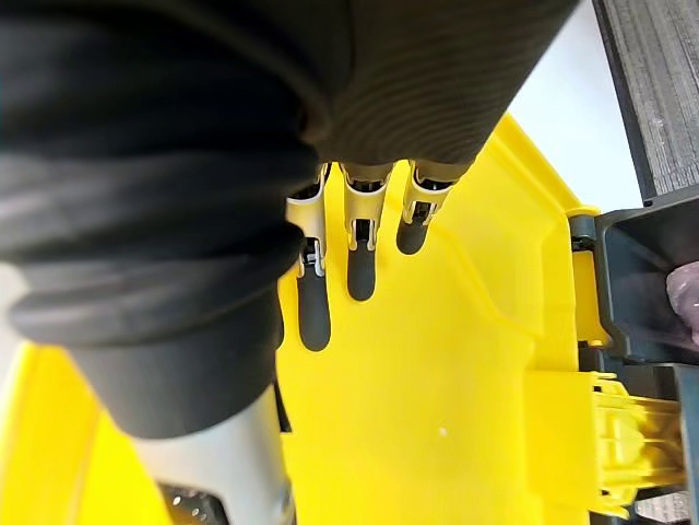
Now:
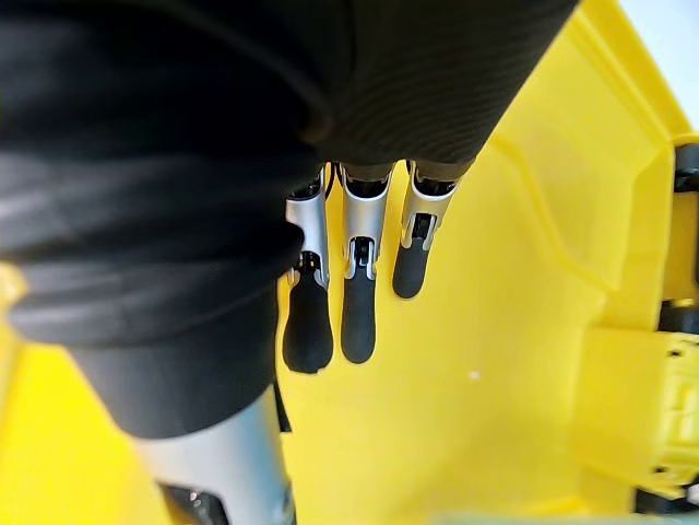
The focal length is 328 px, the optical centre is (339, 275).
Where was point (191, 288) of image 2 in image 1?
on the gripper
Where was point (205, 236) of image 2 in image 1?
on the gripper
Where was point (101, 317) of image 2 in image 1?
on the gripper
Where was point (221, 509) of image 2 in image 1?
on the gripper
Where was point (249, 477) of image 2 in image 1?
on the gripper
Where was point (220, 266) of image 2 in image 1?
on the gripper
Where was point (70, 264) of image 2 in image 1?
on the gripper
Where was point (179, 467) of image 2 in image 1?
on the gripper
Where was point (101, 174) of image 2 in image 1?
on the gripper
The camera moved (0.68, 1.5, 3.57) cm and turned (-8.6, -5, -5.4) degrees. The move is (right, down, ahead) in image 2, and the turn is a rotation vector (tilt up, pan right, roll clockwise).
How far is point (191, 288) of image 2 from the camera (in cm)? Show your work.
Same point in image 1: it moves with the camera, so can't triangulate
Depth ≈ 5.0 cm
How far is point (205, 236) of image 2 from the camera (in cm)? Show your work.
Same point in image 1: it moves with the camera, so can't triangulate
Depth ≈ 4.9 cm
